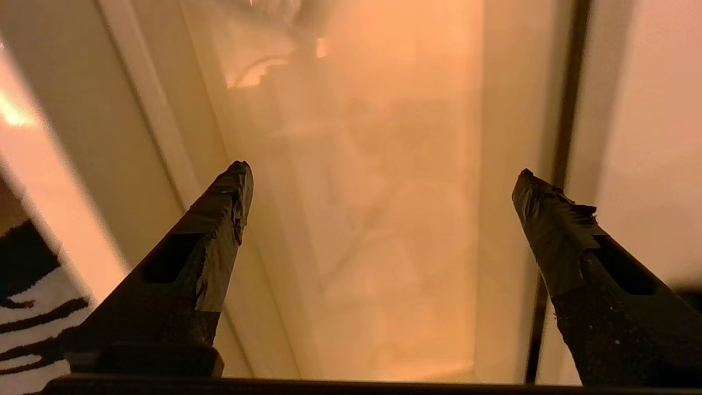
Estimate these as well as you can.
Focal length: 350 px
Am I right that the surface at [209, 69] is closer to the camera than the surface at [99, 149], or not? Answer yes or no.
no
Tell me the distance from the viewpoint to the surface at [460, 198].
0.247m
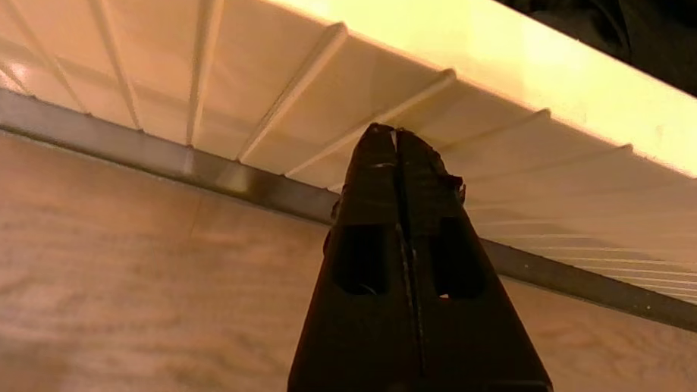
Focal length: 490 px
Am I right that the surface at [51, 251] is closer to the camera than the surface at [537, 330], or not? Answer yes or no.
yes
Tell me the distance from the viewpoint to the surface at [211, 242].
0.476m
